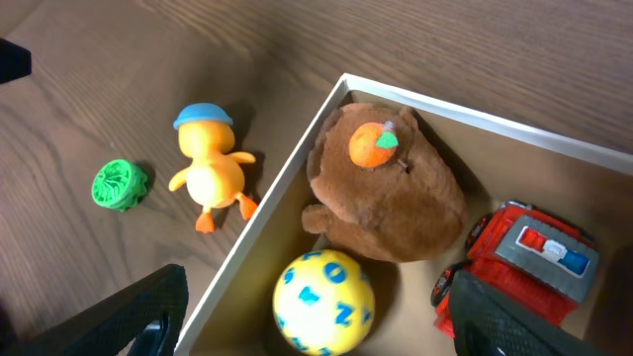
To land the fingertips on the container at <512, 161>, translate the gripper 11 centimetres to the right, 1 centimetre up and 9 centimetres forward.
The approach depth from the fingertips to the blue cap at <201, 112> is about 22 centimetres.
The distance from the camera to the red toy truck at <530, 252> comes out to 16 centimetres.
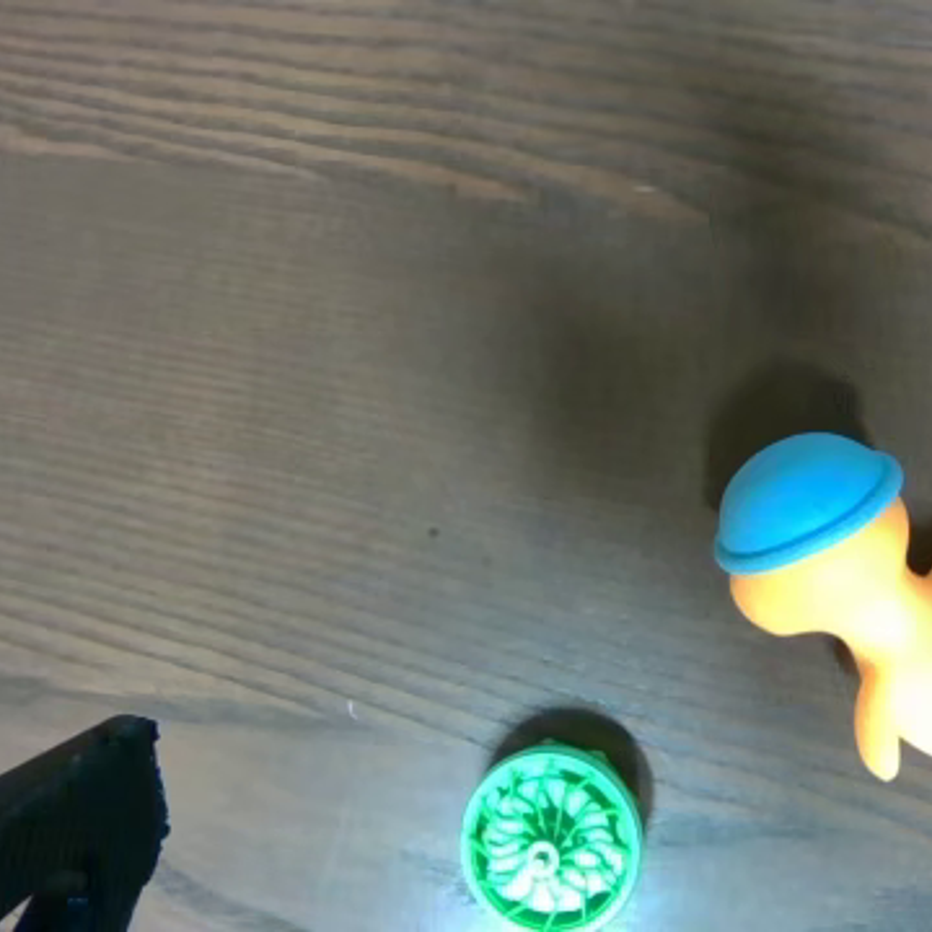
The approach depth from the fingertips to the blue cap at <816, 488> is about 12 centimetres.
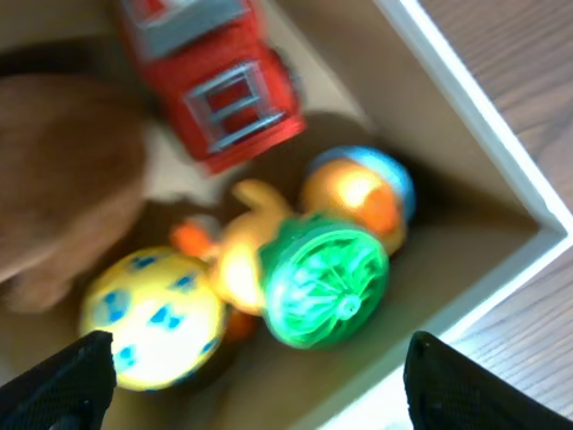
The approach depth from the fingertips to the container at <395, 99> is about 10 centimetres.
